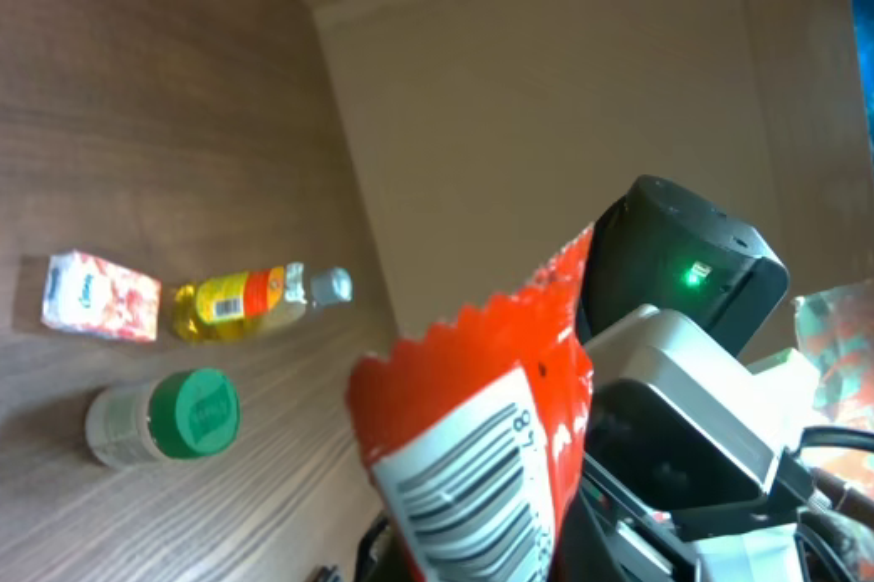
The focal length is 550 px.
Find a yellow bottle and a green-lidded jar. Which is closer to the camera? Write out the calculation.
Yellow bottle: pixel (234, 307), depth: about 48.0 cm
Green-lidded jar: pixel (163, 420), depth: about 37.5 cm
Compare the depths: 37.5 < 48.0
Closer to the camera: green-lidded jar
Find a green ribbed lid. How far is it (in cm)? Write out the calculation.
Pixel: (197, 400)
Edge pixels: (150, 414), (239, 414)
Span in pixels = 239 - 150 = 89 px
True span: about 6.1 cm
Distance = focal length * true span / span in pixels = 550 * 6.1 / 89 = 37.7 cm
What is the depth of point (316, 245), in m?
0.75
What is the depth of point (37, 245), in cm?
38.4
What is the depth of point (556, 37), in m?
0.83
